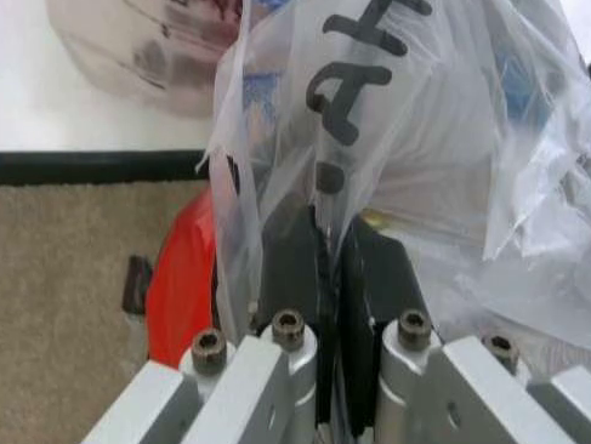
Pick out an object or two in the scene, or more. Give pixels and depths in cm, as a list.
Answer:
- garbage bag [441,143]: 14.6 cm

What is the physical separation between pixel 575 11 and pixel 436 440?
21.58 inches

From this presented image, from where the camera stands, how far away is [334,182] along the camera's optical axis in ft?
0.406

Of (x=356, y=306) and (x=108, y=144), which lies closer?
(x=356, y=306)

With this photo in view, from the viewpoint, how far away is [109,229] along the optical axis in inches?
19.84

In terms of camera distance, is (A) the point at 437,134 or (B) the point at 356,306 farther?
(A) the point at 437,134

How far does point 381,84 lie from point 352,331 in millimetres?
63

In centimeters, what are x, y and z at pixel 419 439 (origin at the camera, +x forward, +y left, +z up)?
(8.6, -2.7, -3.6)

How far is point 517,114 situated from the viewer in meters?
0.162

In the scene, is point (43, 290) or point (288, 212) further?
point (43, 290)

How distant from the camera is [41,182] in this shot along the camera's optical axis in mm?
486

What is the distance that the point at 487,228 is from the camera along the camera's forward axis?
0.514 ft

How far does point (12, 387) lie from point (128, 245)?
0.553 feet

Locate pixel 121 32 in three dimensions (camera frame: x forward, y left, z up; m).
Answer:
(0.302, 0.133, 0.109)

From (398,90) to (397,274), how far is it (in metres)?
0.053

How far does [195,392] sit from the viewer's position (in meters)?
0.080

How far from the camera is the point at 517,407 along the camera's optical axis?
0.210 ft

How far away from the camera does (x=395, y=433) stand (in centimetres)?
8.9
